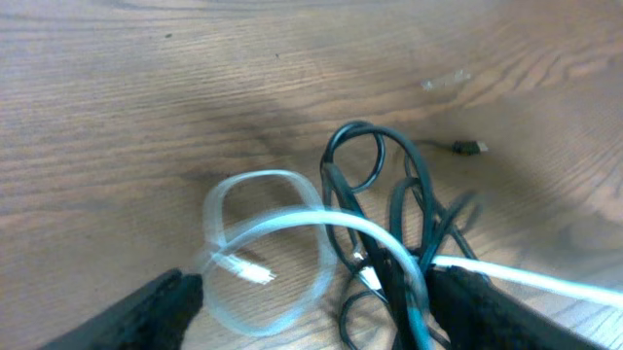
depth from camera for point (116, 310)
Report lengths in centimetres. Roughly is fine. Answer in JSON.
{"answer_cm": 7}

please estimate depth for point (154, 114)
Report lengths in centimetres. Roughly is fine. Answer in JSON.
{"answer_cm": 31}

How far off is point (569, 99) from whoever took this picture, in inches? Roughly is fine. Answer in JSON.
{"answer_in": 18}

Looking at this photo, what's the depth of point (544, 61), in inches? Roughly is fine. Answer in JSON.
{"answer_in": 19}

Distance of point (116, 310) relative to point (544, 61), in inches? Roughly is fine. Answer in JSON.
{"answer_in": 24}

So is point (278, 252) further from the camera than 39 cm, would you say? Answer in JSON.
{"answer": false}

